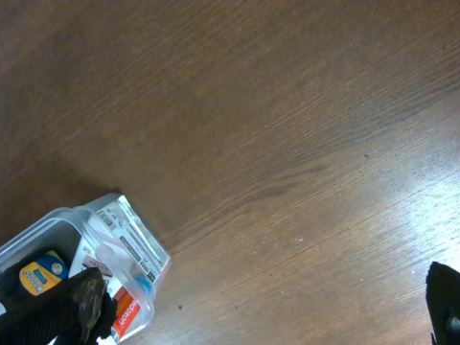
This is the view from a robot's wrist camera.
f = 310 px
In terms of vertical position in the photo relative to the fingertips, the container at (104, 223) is further up.
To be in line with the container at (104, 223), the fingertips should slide 144 millimeters to the left.
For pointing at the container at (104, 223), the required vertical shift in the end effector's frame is down.
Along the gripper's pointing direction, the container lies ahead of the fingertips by 177 millimeters.
